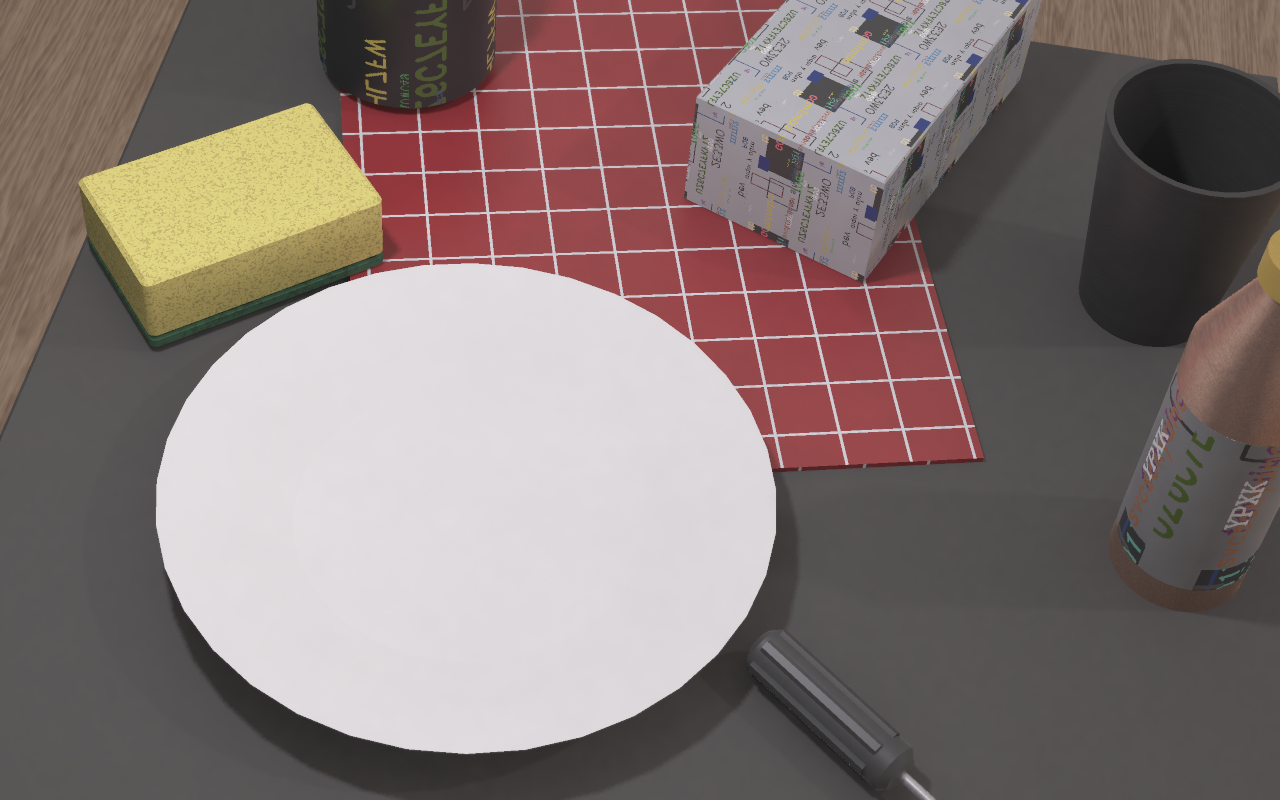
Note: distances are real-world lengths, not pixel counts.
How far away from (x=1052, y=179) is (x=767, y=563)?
0.299 meters

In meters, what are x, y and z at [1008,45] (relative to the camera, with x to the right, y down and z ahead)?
(0.175, -0.168, 1.017)

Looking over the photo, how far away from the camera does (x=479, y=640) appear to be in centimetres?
82.9

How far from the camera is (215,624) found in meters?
0.803

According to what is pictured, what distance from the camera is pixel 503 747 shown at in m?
0.776

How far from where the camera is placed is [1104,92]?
107.9cm

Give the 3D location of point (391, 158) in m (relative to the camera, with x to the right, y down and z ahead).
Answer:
(-0.116, -0.113, 1.005)

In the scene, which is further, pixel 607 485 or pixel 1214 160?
pixel 1214 160

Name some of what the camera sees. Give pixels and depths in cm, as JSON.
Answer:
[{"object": "sponge", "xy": [232, 223], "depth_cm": 91.3}, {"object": "box", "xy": [851, 118], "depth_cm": 95.1}]

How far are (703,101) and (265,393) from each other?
0.768ft

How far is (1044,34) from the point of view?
207.7 cm

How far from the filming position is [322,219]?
91.9 centimetres

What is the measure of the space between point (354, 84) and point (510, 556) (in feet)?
0.913

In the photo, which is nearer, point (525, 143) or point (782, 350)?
point (782, 350)

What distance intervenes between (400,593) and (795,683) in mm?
158

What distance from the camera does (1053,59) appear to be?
3.583ft

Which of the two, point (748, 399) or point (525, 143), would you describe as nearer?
point (748, 399)

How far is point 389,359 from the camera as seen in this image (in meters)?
0.911
